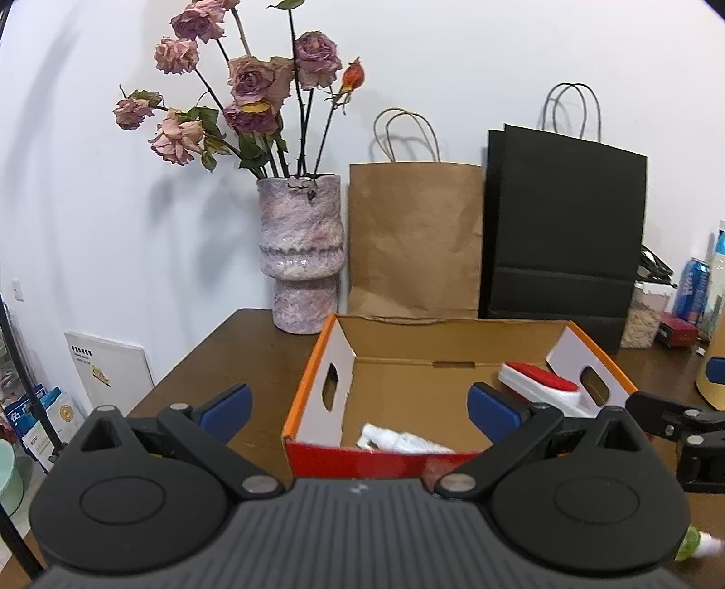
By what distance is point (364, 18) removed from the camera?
1.372 ft

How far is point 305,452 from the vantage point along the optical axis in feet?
0.716

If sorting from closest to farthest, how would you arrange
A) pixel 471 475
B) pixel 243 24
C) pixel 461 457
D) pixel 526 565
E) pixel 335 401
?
pixel 526 565 → pixel 471 475 → pixel 461 457 → pixel 335 401 → pixel 243 24

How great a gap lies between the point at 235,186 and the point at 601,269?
62.6cm

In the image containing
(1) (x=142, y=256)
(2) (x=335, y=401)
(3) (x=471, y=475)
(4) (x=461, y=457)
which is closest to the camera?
(3) (x=471, y=475)

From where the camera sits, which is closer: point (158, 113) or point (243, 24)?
point (243, 24)

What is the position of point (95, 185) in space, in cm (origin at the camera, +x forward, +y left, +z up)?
(60.1, 64.5, 28.5)

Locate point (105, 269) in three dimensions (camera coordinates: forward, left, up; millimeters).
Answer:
(682, 651, 84)

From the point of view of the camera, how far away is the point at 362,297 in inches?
21.19

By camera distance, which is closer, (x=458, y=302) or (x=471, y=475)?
(x=471, y=475)

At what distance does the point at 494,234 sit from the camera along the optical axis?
1.514 ft

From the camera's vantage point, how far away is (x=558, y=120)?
1.427 ft

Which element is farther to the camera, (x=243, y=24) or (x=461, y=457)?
(x=243, y=24)

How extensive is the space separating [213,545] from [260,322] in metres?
0.543

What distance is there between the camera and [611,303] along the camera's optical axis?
0.418 meters

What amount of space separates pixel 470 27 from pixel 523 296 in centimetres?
44.9

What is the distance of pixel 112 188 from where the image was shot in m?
0.599

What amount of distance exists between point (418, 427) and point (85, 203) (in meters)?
0.900

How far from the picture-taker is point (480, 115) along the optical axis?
45.7 centimetres

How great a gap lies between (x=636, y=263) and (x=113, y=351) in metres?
1.200

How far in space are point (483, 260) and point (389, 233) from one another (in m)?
0.152

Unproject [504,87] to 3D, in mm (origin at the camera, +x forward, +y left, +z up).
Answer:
(432, -233, 347)

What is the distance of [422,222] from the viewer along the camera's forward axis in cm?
47.5
